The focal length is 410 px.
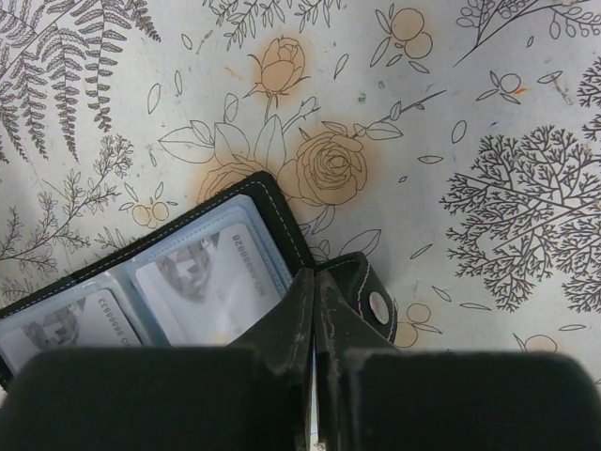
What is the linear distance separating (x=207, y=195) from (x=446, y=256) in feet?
0.310

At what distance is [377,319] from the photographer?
14.3 centimetres

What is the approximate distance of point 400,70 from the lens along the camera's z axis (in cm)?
13.0

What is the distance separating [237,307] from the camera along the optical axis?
16.2cm

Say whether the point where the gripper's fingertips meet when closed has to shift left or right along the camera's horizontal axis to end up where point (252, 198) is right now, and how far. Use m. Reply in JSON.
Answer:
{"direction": "left", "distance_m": 0.024}

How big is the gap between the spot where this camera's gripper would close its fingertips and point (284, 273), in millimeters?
13

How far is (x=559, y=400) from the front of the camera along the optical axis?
0.099 ft

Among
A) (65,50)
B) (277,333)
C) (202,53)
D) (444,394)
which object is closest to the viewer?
(444,394)

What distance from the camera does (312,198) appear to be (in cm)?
15.0

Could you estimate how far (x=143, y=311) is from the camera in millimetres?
174

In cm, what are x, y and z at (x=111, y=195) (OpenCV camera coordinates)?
(-8.3, -1.3, 18.2)

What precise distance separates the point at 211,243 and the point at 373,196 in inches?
2.55

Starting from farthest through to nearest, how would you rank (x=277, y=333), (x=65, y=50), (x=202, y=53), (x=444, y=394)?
(x=65, y=50) > (x=202, y=53) > (x=277, y=333) > (x=444, y=394)

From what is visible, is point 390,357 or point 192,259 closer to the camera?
point 390,357

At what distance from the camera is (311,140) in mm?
145

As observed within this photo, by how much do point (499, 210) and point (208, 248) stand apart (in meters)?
0.106

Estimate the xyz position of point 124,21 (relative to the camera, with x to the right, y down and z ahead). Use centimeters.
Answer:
(-6.9, -8.0, 16.1)

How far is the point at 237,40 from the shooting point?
14.7cm

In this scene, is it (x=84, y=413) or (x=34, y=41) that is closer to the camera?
(x=84, y=413)

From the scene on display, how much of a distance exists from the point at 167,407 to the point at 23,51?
20.7cm

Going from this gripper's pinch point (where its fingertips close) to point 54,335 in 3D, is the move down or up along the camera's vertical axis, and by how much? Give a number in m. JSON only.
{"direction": "down", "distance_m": 0.029}

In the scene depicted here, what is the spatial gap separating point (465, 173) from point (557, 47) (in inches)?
1.71

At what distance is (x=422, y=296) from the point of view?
0.470 feet

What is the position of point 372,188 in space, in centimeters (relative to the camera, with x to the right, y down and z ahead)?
(2.5, -1.3, 14.2)

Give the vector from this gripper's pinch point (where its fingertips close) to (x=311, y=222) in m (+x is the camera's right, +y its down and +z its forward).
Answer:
(-0.001, -0.021, 0.003)

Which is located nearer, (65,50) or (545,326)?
(545,326)

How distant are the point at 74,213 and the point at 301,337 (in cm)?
15.3
